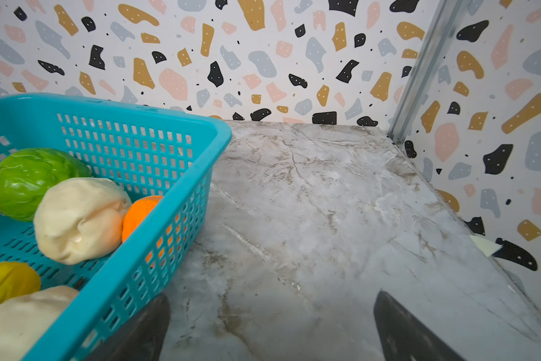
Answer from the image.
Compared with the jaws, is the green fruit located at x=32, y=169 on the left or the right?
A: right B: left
B
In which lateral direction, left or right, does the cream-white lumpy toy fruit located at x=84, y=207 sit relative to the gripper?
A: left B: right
A
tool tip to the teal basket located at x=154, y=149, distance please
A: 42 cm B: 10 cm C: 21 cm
C
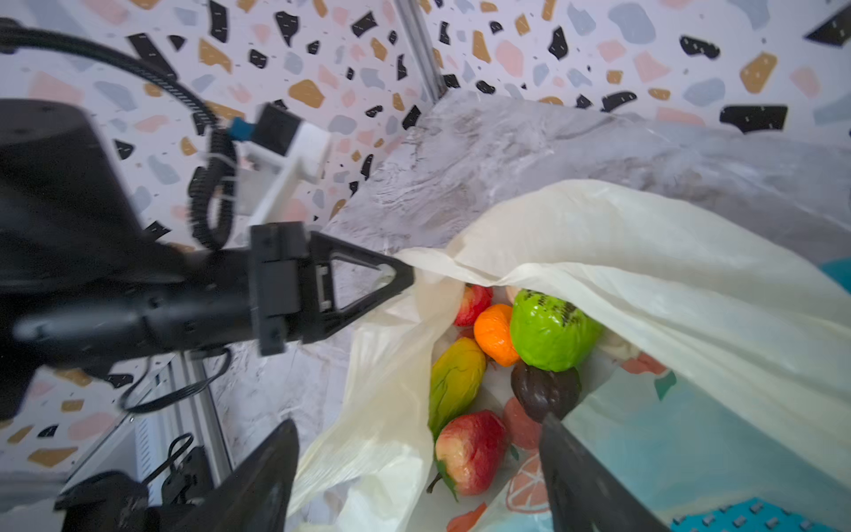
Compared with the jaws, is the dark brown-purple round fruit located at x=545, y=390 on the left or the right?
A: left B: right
B
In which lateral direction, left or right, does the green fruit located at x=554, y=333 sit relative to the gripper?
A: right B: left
A
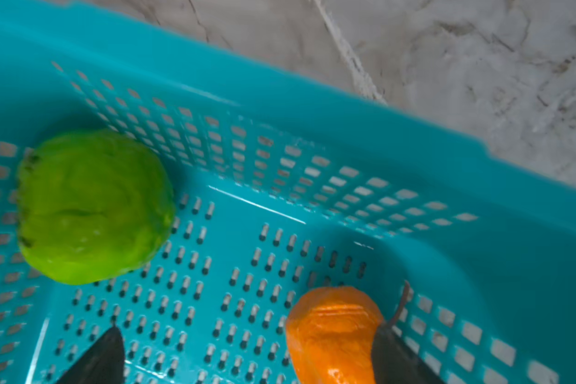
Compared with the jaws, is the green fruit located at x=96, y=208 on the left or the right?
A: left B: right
A
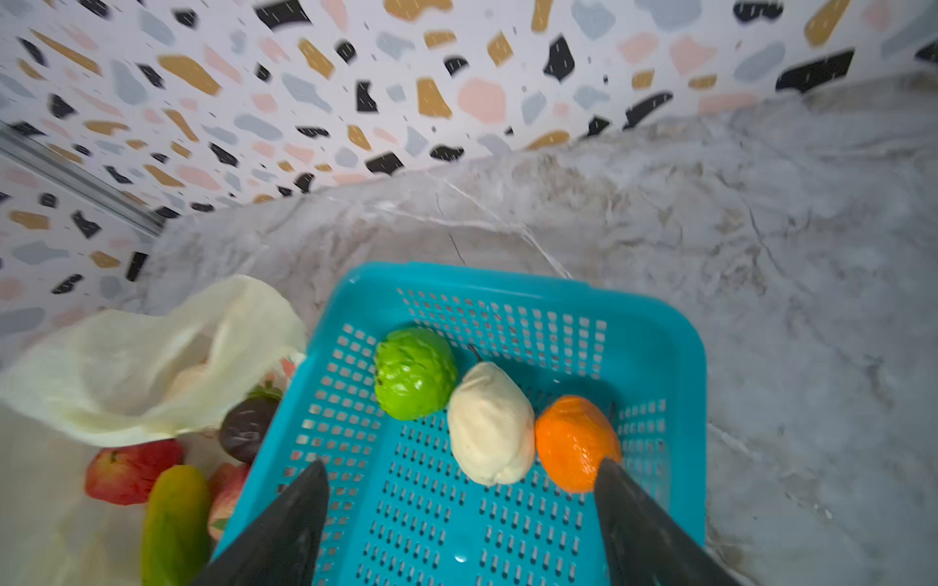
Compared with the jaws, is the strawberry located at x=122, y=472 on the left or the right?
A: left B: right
A
